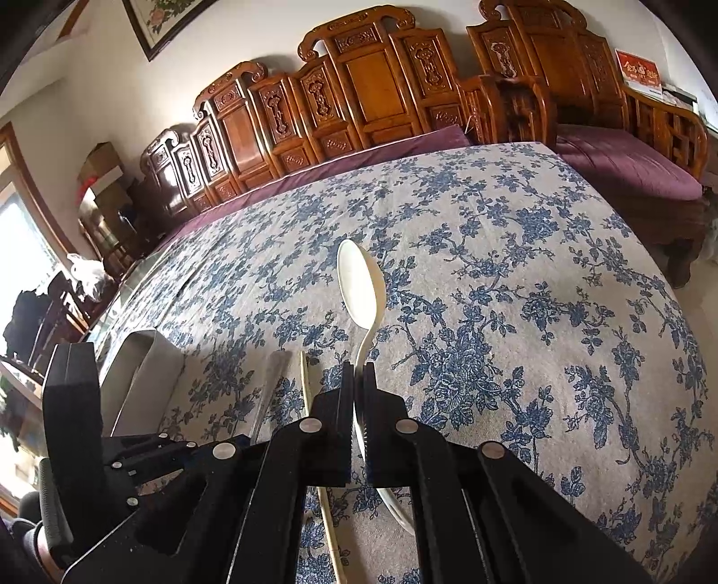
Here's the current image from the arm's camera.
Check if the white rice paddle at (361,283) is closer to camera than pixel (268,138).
yes
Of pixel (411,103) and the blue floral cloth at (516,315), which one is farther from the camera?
pixel (411,103)
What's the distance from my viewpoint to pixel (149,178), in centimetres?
141.1
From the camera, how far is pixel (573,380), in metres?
0.138
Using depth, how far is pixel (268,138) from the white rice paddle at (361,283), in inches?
51.4
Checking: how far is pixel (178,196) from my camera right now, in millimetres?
1460
